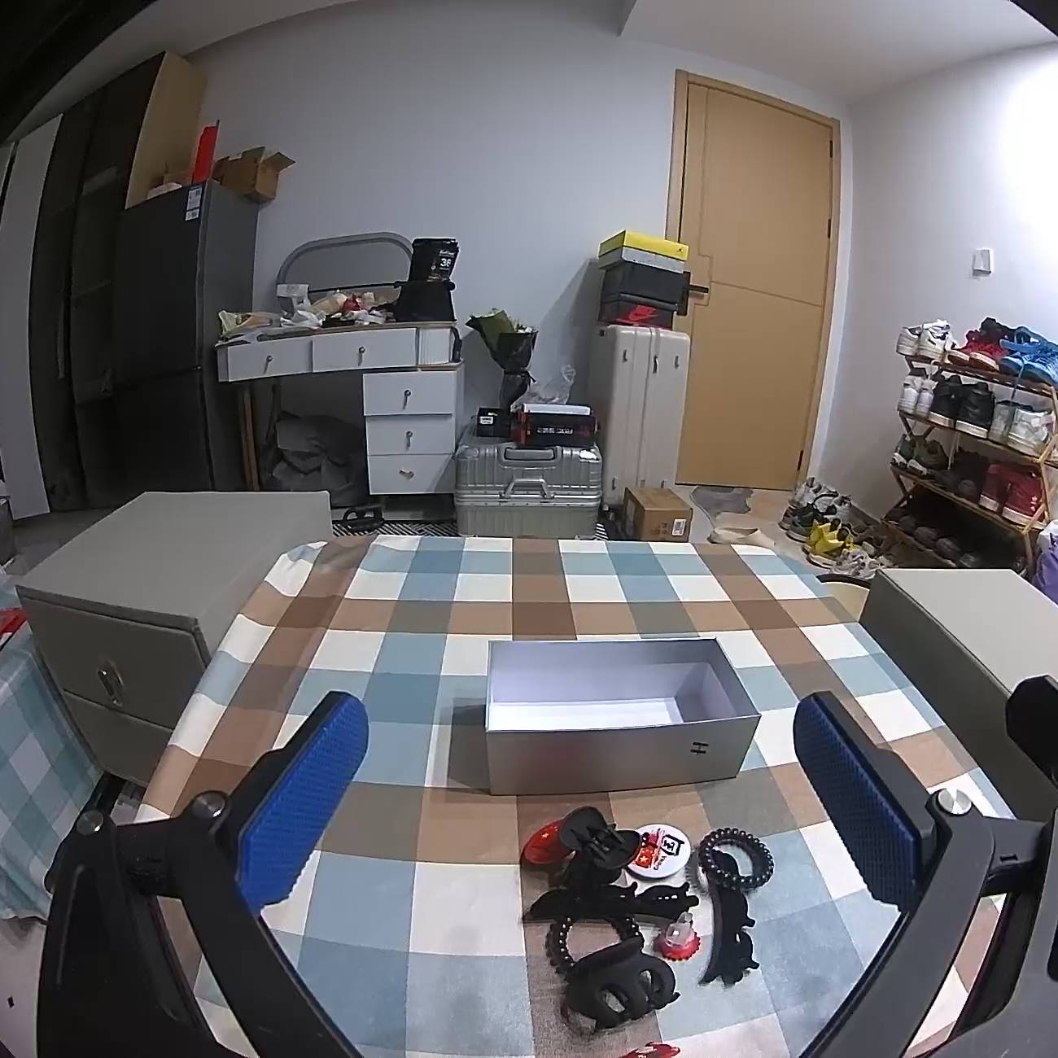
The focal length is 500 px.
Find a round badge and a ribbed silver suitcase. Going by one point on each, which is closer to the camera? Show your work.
Round badge: pixel (662, 854), depth ≈ 26.7 cm
Ribbed silver suitcase: pixel (509, 490), depth ≈ 157.9 cm
Compare the depths: 26.7 < 157.9
Answer: round badge
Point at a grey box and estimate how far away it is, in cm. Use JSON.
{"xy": [595, 714], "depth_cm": 39.1}
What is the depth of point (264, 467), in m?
1.770
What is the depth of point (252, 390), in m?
1.681
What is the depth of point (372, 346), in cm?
151.2
